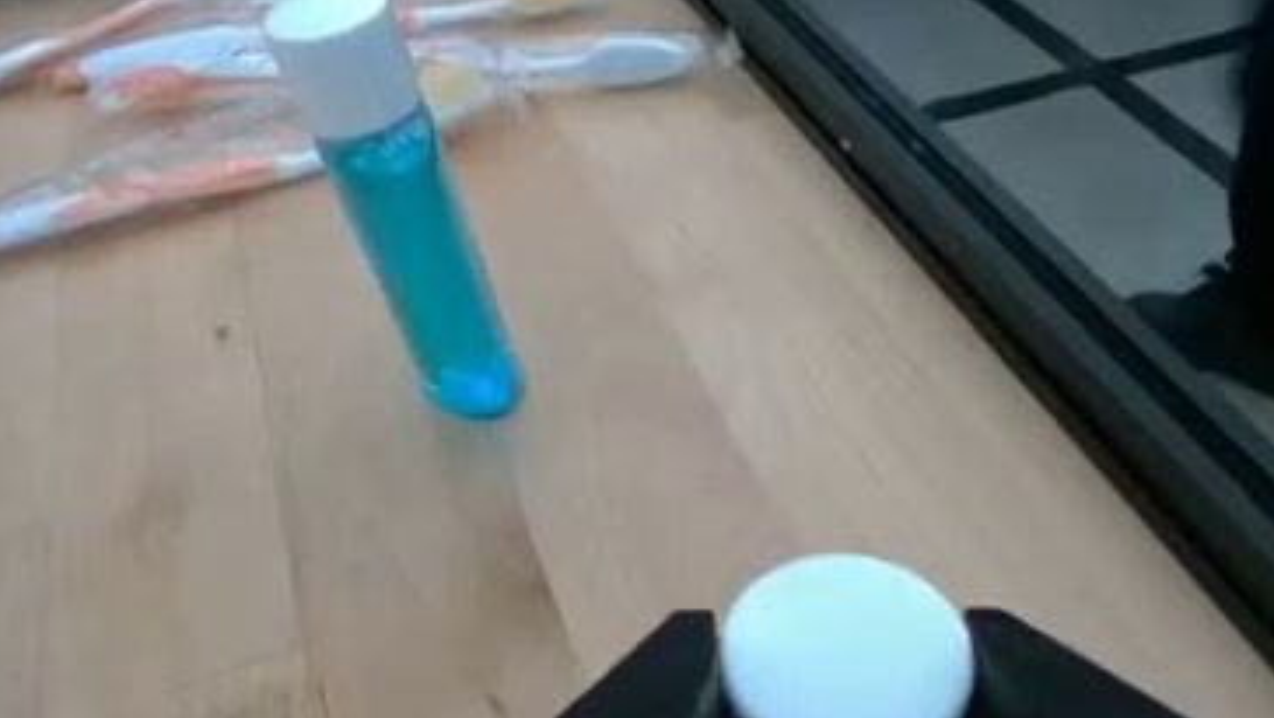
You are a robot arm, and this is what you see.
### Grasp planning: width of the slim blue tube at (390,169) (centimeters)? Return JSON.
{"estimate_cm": 2.1}

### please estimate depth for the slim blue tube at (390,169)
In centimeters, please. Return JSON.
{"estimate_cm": 20.9}

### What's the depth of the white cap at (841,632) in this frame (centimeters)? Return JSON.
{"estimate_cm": 9.7}

